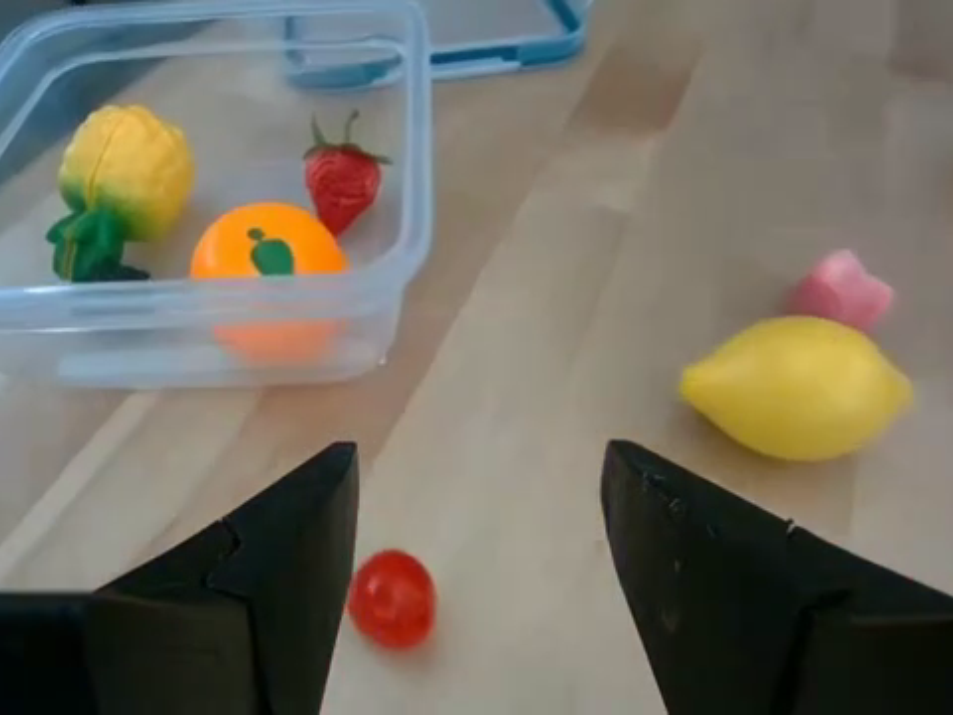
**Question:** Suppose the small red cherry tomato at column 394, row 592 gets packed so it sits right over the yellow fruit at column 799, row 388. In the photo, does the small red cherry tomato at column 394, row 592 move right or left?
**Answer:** right

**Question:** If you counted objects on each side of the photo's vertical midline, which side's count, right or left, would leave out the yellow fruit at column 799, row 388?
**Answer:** left

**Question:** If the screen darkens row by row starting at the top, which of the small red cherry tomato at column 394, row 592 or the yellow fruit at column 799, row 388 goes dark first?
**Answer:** the yellow fruit

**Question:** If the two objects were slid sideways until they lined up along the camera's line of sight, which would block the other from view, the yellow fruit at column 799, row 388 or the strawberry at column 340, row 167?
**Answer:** the yellow fruit

